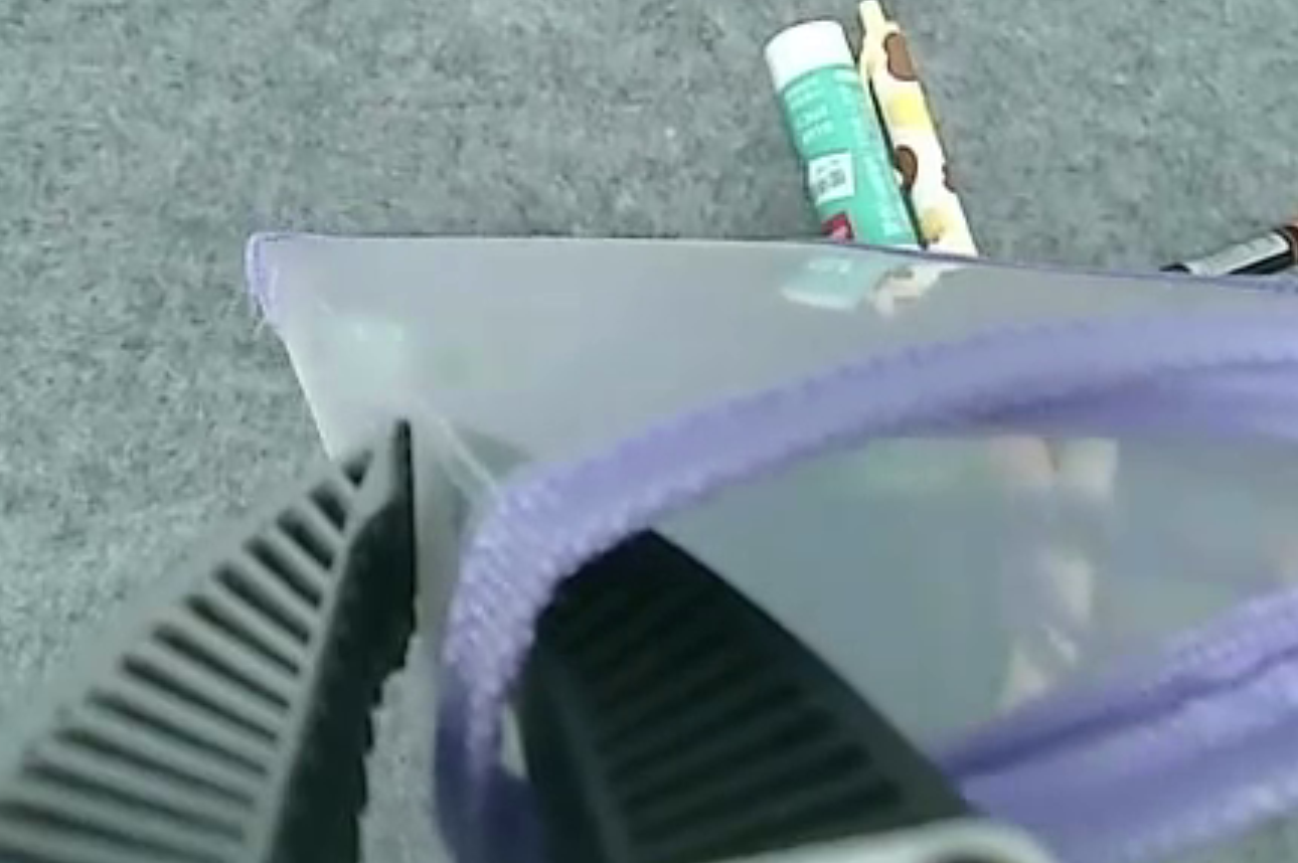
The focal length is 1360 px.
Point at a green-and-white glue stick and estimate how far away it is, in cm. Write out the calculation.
Pixel: (837, 131)
Endpoints: (802, 154), (879, 128)
Size in the image = √((879 - 802)² + (154 - 128)²) = 81 px
True size ≈ 1.9 cm
Distance from the camera = focal length × true size / size in the image = 1360 × 1.9 / 81 = 31.9 cm
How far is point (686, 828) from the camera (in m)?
0.084
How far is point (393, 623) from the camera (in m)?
0.118
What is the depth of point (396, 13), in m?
0.337
